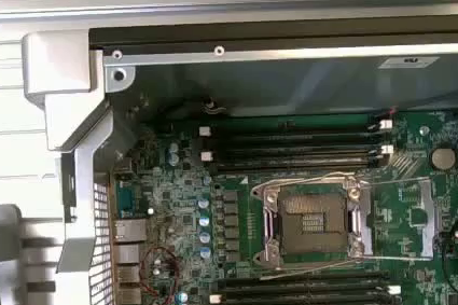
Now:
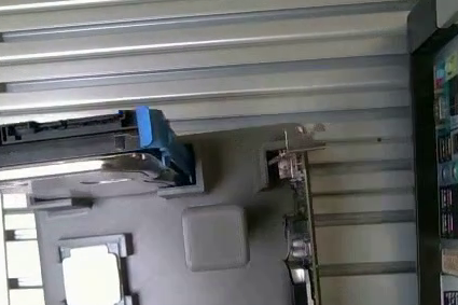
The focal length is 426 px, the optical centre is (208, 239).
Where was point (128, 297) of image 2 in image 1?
out of view
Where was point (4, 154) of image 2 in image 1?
out of view
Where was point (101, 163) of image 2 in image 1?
out of view
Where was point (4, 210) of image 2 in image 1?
out of view
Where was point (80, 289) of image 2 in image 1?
out of view
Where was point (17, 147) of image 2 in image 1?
out of view
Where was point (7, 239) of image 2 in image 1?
out of view
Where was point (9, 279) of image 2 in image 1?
out of view
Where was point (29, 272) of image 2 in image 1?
out of view
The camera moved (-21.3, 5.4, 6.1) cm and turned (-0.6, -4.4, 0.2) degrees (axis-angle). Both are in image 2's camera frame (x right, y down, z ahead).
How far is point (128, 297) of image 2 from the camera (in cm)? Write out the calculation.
Match in image 1: out of view, so can't triangulate
Depth by eye ≈ 32.0 cm
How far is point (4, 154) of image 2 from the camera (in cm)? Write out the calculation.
Match in image 1: out of view, so can't triangulate
Depth by eye ≈ 18.2 cm
